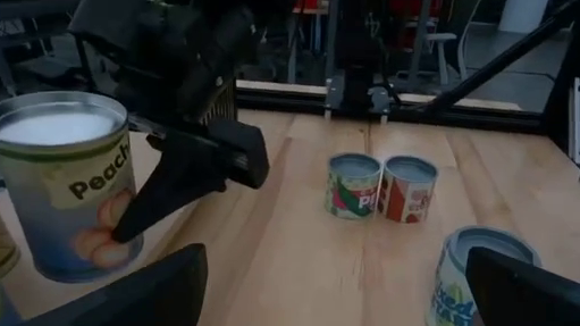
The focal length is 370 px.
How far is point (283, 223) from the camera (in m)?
0.431
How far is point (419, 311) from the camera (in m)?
0.330
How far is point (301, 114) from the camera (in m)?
0.724
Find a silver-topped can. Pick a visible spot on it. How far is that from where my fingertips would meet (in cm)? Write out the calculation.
Where the fingertips would meet: pixel (346, 266), depth ≈ 11.0 cm
Silver-topped can: pixel (353, 168), depth ≈ 44.1 cm
Forward = object depth − fingertip depth = 44.1 − 11.0 = 33.1 cm
Right of the fingertips ≈ 4.0 cm
Down from the fingertips ≈ -5.9 cm
Distance = √(forward² + right² + down²) = √(33.1² + 4.0² + (-5.9)²) = 33.9 cm
